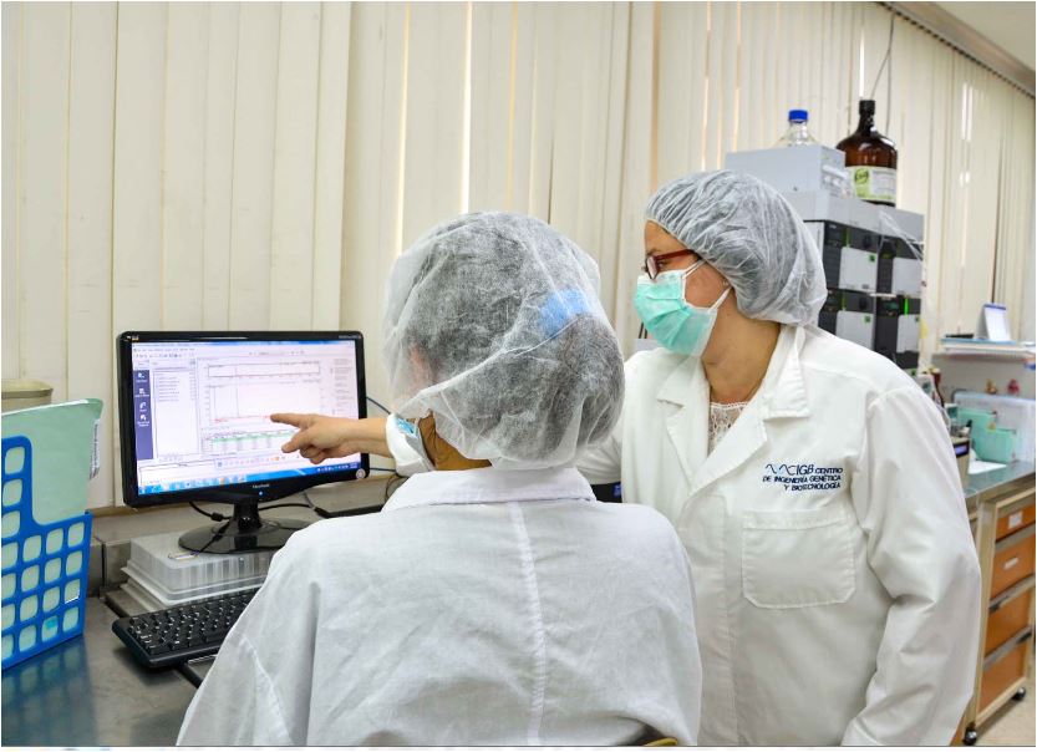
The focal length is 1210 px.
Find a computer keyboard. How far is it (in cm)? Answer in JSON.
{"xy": [182, 629], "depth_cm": 193.9}
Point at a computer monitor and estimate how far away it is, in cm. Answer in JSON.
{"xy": [232, 423], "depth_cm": 223.5}
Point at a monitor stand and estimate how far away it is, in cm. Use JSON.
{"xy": [242, 533], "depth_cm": 226.1}
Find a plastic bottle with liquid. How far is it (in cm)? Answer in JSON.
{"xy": [870, 159], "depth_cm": 344.7}
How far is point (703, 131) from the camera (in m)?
3.75
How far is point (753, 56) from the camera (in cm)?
390.1
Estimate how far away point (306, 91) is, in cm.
260.8
